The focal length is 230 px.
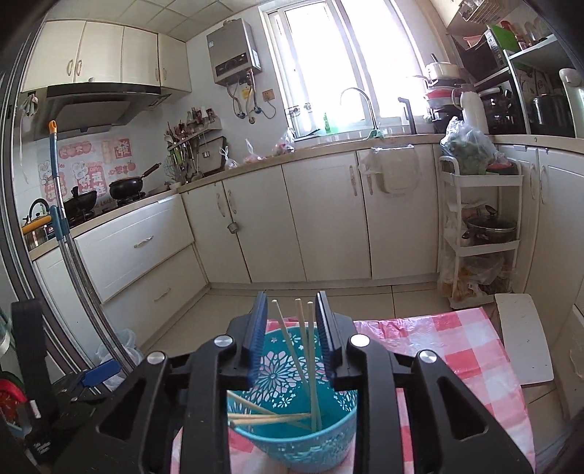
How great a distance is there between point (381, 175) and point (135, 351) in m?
1.212

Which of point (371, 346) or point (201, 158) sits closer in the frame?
point (371, 346)

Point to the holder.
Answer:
[292, 419]

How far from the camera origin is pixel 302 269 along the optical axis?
1.256 metres

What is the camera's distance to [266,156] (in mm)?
1536

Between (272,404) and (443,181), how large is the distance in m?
0.988

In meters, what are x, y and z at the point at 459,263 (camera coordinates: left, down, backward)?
(-0.684, 0.079, -0.731)

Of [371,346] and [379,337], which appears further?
[379,337]

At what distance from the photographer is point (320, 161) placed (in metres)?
0.990

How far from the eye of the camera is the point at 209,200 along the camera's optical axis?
1.243 meters

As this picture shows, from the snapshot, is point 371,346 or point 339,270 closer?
point 371,346

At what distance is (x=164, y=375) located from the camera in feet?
0.197

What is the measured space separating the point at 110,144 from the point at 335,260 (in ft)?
6.076

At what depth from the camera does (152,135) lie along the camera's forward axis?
1543 millimetres

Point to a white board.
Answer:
(522,339)

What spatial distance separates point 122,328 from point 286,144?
1.406 metres

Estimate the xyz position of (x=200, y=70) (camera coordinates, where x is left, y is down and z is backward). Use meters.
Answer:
(0.796, -1.514, -1.406)

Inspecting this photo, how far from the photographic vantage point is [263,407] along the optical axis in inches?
8.28

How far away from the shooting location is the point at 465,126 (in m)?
0.533

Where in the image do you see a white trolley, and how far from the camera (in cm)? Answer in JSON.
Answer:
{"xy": [478, 233], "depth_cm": 66.7}
